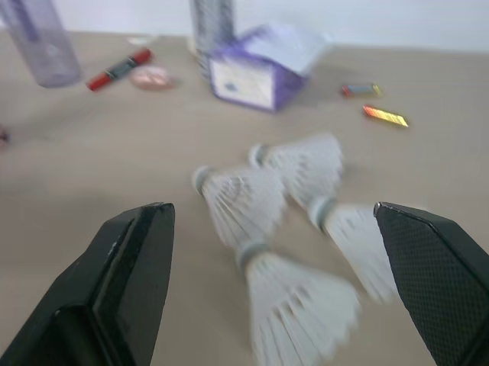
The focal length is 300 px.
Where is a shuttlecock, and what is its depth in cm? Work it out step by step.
Location: (308, 164)
Opposite edges: (293, 143), (304, 208)
Apparent size = sqrt((304 - 293)**2 + (208 - 143)**2) = 66 px
Actual size ~ 5.3 cm
Distance from the camera = focal length * actual size / apparent size = 300 * 5.3 / 66 = 24.1 cm
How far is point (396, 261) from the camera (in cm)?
8.8
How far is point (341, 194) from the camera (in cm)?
25.4
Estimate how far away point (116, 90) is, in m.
0.44
